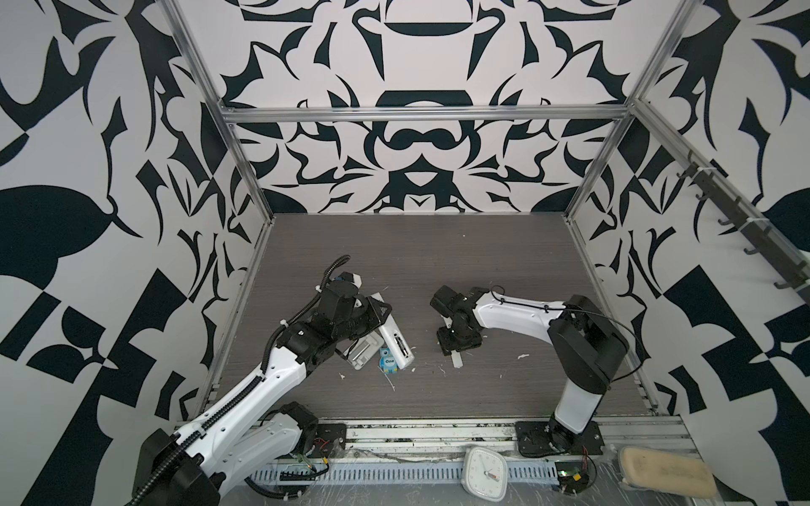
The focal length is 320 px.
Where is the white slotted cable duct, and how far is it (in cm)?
(424, 473), 71.5 cm
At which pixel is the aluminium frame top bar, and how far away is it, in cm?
(226, 113), 93.6 cm
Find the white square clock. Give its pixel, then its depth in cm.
(485, 473), 68.2 cm
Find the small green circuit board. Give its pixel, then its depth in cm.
(573, 477), 71.0 cm
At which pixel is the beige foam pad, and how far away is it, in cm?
(649, 468), 67.8 cm
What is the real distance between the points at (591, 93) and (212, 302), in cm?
125.4
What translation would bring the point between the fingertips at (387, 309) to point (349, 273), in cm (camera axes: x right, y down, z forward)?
-8.7, -9.0, -4.0
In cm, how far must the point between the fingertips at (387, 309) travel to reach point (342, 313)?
20.2
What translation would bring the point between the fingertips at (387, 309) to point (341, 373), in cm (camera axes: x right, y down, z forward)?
-12.8, 18.5, 6.9
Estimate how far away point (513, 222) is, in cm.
126.6
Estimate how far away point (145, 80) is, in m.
0.697
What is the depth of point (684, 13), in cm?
74.8
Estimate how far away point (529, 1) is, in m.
0.758
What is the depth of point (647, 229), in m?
0.885
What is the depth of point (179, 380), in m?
0.798
